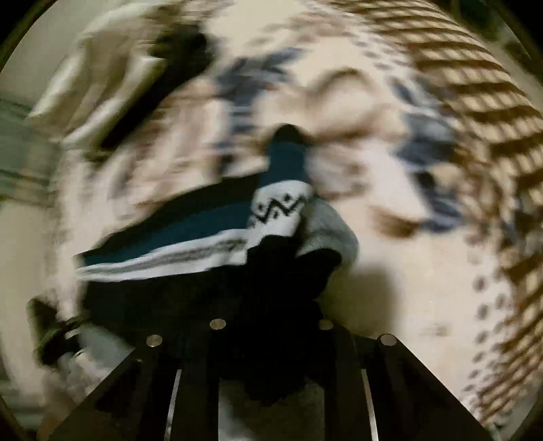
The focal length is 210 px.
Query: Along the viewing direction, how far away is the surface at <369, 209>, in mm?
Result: 122 mm
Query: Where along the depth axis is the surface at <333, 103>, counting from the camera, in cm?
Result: 13.5 cm
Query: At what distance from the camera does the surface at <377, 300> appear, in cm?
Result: 11.4 cm
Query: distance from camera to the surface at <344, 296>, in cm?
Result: 12.3 cm
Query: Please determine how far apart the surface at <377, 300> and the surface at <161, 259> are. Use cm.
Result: 18.8 cm
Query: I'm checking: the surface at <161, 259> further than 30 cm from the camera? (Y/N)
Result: N
